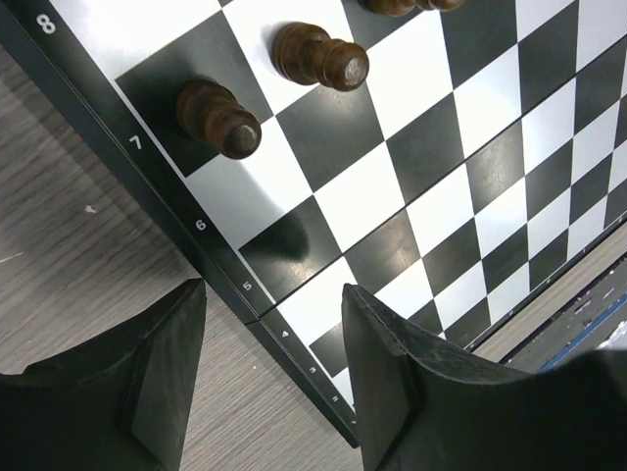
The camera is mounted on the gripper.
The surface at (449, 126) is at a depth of 16.3 centimetres.
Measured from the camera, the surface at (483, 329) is 25.9 centimetres away.
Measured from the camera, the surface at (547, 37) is 16.7 centimetres away.
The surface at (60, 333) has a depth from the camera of 13.6 centimetres.
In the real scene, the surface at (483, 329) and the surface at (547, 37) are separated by 16.0 centimetres, point to point.
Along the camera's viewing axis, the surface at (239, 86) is 11.3 centimetres out.
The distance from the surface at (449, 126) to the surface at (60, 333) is 15.7 centimetres.
